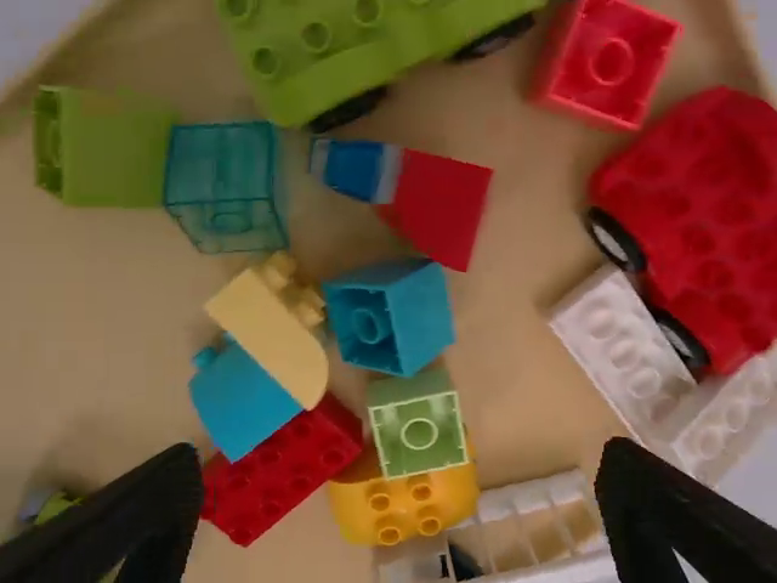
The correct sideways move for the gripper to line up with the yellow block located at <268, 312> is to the left.
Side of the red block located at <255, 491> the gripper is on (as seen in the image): right
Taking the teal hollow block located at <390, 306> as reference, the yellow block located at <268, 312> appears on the left side in the photo.
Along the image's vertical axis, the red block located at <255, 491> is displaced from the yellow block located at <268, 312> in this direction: down.
